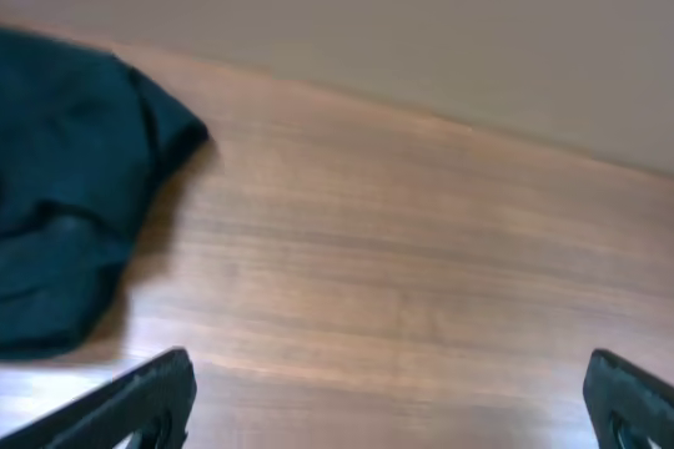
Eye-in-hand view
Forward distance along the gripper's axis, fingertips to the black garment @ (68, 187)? About 0.224 m.
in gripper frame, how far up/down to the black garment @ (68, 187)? Down by 0.040 m.
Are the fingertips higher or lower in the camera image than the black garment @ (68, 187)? Lower.
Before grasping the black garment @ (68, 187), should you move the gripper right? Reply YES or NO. NO.
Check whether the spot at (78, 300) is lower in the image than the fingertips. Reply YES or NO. NO.
